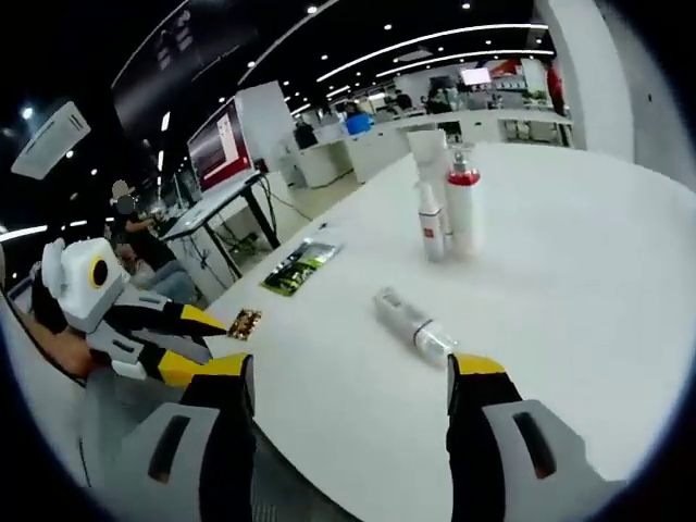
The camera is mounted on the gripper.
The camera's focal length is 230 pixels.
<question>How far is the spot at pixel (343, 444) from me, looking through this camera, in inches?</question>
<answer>Estimated at 6.3 inches.</answer>
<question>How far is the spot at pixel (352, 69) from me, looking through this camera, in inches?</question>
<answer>Estimated at 167.1 inches.</answer>
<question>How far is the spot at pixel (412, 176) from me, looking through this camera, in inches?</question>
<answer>Estimated at 26.4 inches.</answer>
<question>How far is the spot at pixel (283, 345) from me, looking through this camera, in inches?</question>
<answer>Estimated at 11.4 inches.</answer>
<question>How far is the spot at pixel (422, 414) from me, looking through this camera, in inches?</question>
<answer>Estimated at 6.5 inches.</answer>
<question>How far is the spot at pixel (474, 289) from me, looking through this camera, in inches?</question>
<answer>Estimated at 10.2 inches.</answer>
